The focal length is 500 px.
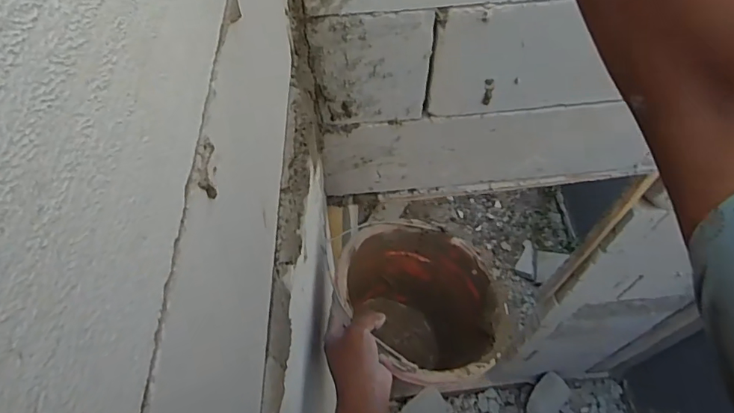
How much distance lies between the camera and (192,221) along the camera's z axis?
248mm

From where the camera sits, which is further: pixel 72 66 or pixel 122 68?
pixel 122 68

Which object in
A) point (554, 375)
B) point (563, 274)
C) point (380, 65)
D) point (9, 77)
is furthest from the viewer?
point (554, 375)

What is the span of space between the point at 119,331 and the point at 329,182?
702 millimetres

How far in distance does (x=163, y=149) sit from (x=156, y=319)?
0.074m

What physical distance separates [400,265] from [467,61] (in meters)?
0.325

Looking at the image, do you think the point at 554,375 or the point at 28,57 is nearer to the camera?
the point at 28,57

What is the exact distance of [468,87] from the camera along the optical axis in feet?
2.349

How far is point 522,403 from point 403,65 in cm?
238.7

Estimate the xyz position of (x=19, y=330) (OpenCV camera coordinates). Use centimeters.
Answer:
(-8.9, 3.2, 12.7)

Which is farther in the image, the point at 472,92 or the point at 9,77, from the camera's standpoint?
the point at 472,92

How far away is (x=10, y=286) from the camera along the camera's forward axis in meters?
0.124

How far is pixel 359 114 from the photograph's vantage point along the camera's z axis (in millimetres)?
737

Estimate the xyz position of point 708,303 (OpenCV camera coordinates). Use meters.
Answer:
(0.161, 0.046, 0.234)

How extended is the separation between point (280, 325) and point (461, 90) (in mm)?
453

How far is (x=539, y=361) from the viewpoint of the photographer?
8.357 ft

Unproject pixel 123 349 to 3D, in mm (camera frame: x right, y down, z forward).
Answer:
(-88, 52, 181)

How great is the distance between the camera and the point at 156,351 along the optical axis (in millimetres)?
205

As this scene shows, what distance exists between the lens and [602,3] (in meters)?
0.258

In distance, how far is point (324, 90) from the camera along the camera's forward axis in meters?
0.689

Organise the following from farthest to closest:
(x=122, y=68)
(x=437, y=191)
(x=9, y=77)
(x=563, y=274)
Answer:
1. (x=563, y=274)
2. (x=437, y=191)
3. (x=122, y=68)
4. (x=9, y=77)

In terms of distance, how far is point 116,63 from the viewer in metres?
0.180

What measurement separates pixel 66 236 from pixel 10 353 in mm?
37
